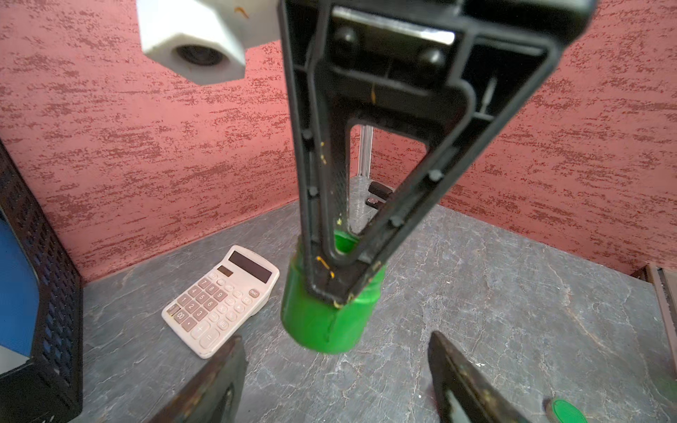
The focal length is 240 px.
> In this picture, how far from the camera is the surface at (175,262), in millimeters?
around 456 millimeters
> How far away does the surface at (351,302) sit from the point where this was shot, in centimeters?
around 7.7 centimeters
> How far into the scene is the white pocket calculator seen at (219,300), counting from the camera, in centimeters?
around 35.8 centimeters
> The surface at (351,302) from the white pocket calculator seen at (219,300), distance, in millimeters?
around 349 millimeters
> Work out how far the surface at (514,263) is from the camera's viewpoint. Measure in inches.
around 19.0 inches
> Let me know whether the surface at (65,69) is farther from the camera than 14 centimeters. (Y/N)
Y
